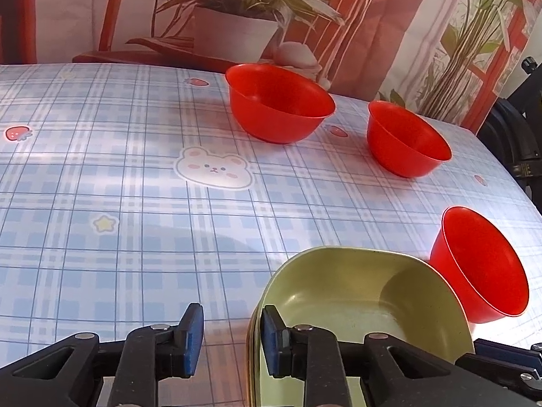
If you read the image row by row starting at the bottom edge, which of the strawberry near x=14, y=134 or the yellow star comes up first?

The yellow star

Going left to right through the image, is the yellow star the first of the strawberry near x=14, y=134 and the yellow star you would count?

No

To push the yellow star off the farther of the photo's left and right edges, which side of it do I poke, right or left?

Left

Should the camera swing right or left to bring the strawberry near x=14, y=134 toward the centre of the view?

Left

